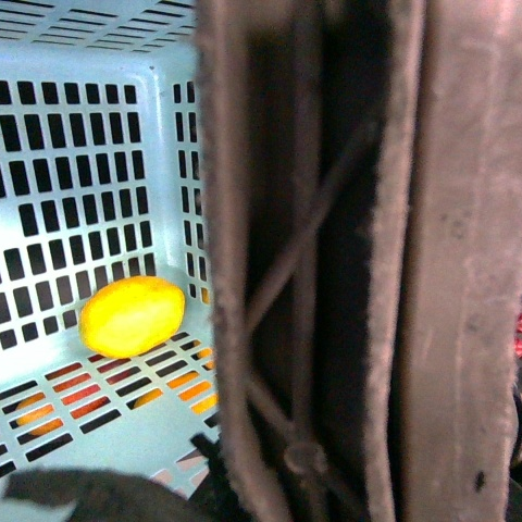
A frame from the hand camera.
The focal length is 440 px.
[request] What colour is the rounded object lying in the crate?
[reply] Bright yellow
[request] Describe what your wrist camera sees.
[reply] A pale blue-grey plastic crate with slotted sides holds a single rounded yellow object near its corner. Red, orange and yellow shapes show through the slots in the crate's bottom. A large brownish-grey structure with a dark recess, very close to the camera, blocks much of the middle and right of the view.
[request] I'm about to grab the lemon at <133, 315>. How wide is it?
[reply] The estimated width of the lemon at <133, 315> is 7.9 centimetres.
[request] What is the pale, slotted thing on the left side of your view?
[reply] It is a plastic crate or basket with rows of openings in its sides and bottom.
